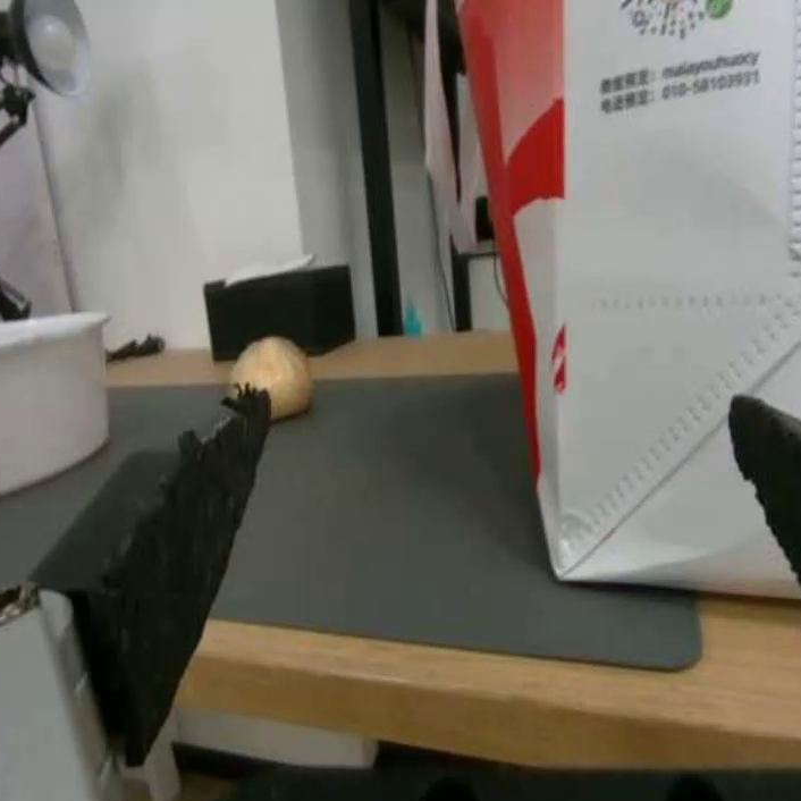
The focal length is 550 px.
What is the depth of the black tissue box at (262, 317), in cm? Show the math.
Actual span ≈ 22.3 cm
Edge pixels: (209, 325), (352, 306)
Span in pixels = sqrt((352 - 209)^2 + (325 - 306)^2) = 144 px
Depth = focal length * actual span / span in pixels = 550 * 22.3 / 144 = 85.2 cm
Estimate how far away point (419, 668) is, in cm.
25.4
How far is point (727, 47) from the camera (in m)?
0.21
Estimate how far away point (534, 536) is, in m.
0.33
